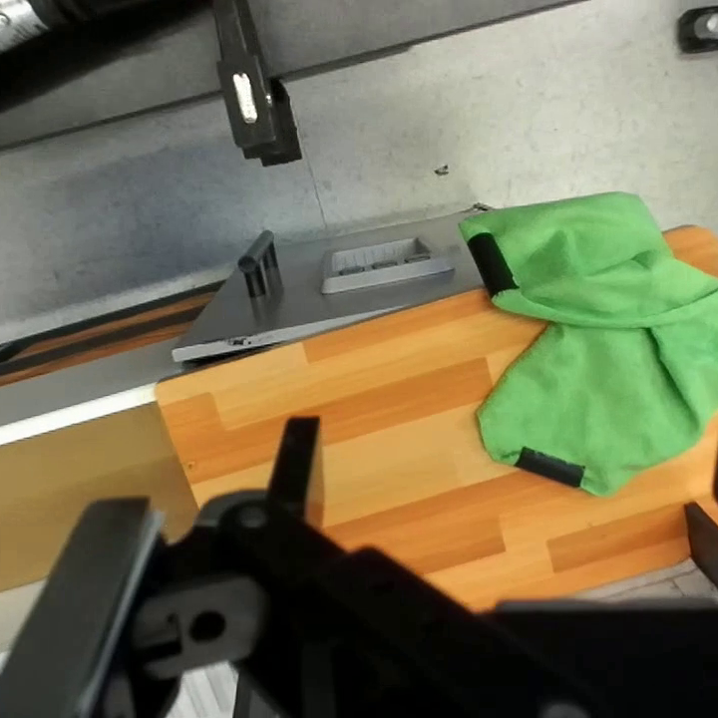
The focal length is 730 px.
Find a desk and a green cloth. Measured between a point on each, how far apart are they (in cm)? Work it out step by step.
Desk: pixel (410, 469), depth ~ 52.7 cm
Green cloth: pixel (620, 348), depth ~ 49.8 cm
Difference across the image ~ 16.7 cm
Depth difference = 52.7 - 49.8 = 2.9 cm
Total distance = sqrt(difference across the image**2 + depth difference**2) = sqrt(16.7**2 + 2.9**2) = 16.9 cm
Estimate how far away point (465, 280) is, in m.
0.534
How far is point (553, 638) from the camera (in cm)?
8.8
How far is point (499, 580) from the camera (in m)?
0.557
